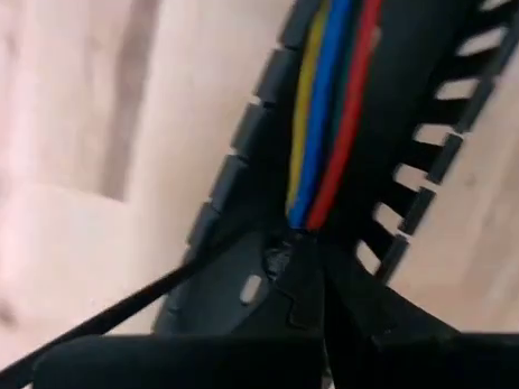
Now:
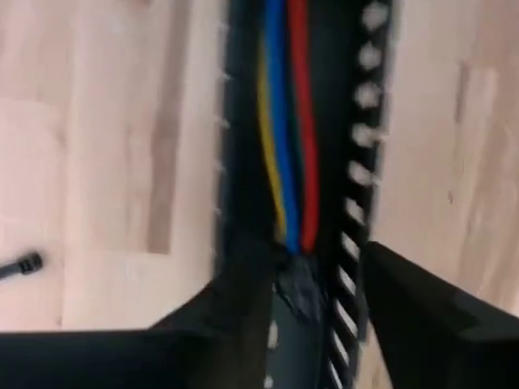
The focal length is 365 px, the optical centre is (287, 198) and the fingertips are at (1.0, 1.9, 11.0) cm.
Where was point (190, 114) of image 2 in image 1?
[167, 34]
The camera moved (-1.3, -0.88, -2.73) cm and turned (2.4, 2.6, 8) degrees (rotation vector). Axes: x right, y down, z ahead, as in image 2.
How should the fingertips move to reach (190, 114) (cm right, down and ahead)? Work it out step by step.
Match in image 1: (167, 34)
Lens distortion: small
With the camera's turn undone = (167, 34) rotated by (-2.4, -2.6, -8) degrees = (130, 69)
Shift in x = 130 − 190 = -60 px
Pixels from centre = 130 − 287 = -157 px
Depth = (focal length × move right − pixels from centre × move ahead) ÷ shift = (365 × (-1.3) − (-157) × (-2.73)) ÷ (-60) = (-474.5 − 428.61) ÷ (-60) = -903.11 ÷ (-60) = 15.1 cm
Right of the camera = (x − centre x) × depth ÷ focal length = (190 − 287) × 15.1 ÷ 365 = -4.0 cm
Down from the camera = (y − centre y) × depth ÷ focal length = (114 − 198) × 15.1 ÷ 365 = -3.5 cm
From the fingertips = (right, down, depth) − fingertips = (-4.0, -3.5, 15.1) − (1.0, 1.9, 11.0) = (-5.0, -5.4, 4.1) cm
Would the fingertips close on that exact spot? no
